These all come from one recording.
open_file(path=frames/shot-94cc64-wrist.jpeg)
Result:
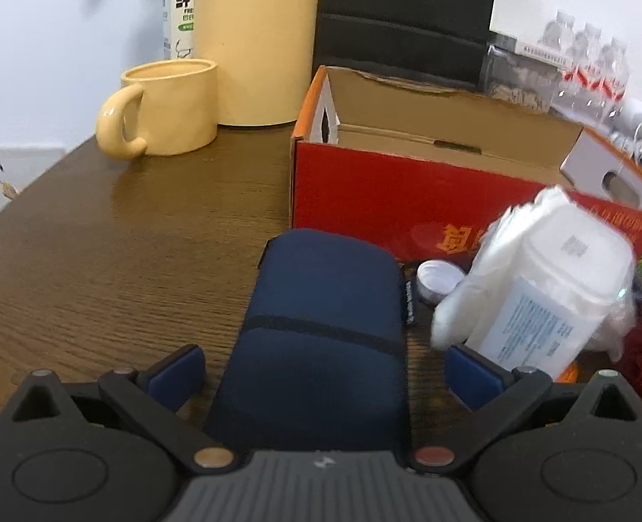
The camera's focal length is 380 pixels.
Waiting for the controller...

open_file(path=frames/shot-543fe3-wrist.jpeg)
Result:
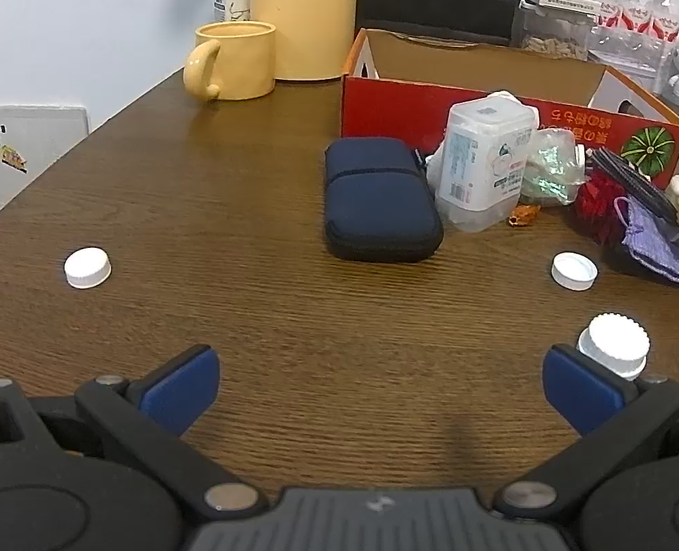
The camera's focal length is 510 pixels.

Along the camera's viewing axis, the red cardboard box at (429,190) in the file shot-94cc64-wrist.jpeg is 188 mm out.
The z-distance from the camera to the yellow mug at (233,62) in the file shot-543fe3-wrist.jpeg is 516 mm.
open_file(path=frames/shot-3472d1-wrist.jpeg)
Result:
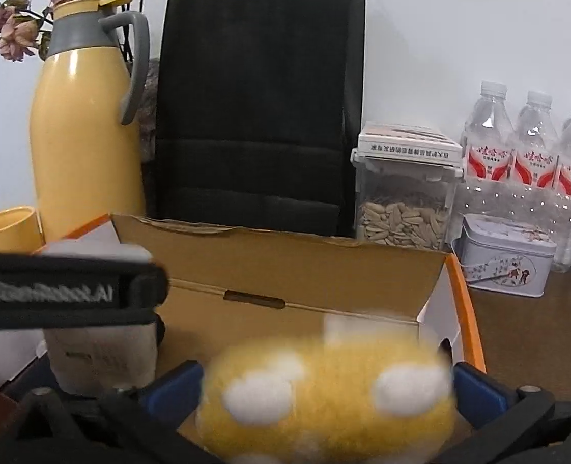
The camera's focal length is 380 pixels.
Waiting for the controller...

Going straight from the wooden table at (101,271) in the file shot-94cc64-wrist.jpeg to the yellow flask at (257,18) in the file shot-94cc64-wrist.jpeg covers 280 mm.
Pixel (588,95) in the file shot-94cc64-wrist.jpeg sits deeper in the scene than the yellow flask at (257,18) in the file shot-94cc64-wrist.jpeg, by 168 mm.
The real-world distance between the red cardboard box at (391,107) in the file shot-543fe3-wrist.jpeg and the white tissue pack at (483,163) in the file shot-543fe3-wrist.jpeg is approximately 125 mm.
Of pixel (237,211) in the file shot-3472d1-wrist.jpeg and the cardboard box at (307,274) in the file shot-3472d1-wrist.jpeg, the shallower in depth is the cardboard box at (307,274) in the file shot-3472d1-wrist.jpeg.
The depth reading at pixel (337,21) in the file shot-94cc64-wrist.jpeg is 434 mm.
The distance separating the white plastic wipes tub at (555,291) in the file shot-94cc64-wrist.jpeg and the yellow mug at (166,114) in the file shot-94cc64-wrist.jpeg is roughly 318 mm.
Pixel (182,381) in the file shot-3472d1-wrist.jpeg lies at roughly 107 mm from the camera.
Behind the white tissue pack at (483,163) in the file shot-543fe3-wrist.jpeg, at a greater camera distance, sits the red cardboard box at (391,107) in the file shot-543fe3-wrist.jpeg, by 92 mm.
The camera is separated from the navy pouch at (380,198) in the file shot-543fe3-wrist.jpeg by 327 mm.
